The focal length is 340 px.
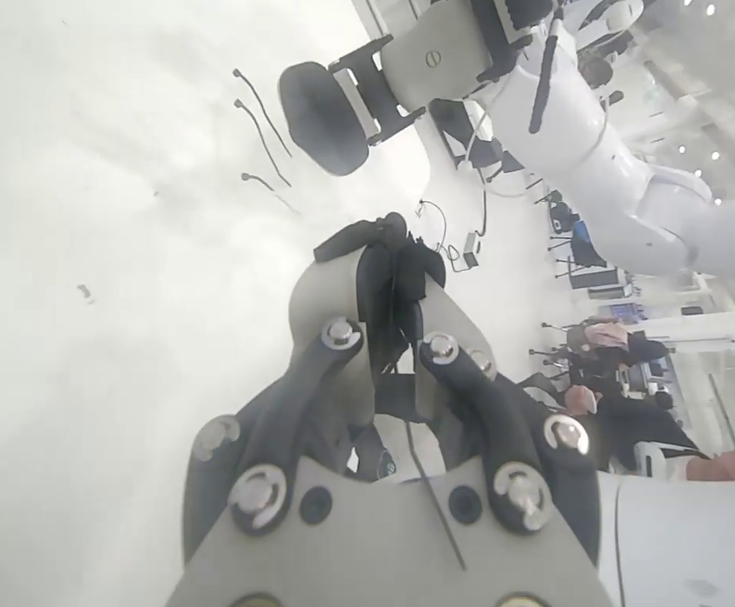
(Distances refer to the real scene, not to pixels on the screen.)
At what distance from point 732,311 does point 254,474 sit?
5331mm

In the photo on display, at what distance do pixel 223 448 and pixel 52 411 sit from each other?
18.7cm

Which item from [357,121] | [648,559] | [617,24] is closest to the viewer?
[357,121]

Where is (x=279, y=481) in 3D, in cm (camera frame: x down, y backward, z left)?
(3.0, -6.6, 1.4)

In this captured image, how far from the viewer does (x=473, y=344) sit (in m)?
0.096

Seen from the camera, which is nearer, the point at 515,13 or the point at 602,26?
the point at 515,13

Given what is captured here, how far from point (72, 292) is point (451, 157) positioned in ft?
8.510

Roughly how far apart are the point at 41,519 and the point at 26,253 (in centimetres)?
13.2

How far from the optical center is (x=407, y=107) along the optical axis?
189 millimetres

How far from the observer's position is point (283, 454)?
2.77 inches

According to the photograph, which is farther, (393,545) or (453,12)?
(453,12)

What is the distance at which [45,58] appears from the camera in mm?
208

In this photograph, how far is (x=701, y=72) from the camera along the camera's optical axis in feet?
13.023

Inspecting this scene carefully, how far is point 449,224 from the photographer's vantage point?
2215mm

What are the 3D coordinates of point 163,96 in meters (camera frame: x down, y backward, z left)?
(-0.158, -0.257, 0.152)

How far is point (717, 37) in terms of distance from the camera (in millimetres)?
3636

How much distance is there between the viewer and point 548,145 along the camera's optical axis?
0.278 m
